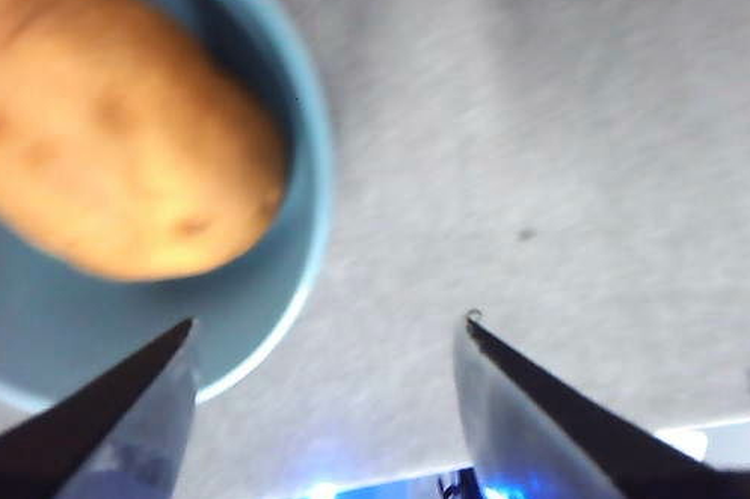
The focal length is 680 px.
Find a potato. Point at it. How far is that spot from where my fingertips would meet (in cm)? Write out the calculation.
Where the fingertips would meet: at (331, 335), depth ≈ 13.4 cm
Potato: at (95, 116), depth ≈ 14.6 cm
Ahead = object depth - fingertip depth = 14.6 - 13.4 = 1.2 cm
Right of the fingertips ≈ -5.0 cm
Down from the fingertips ≈ -4.5 cm
Distance = √(ahead² + right² + down²) = √(1.2² + (-5.0)² + (-4.5)²) = 6.8 cm
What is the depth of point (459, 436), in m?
0.222
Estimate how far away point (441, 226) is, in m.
0.204
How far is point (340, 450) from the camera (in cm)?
23.0
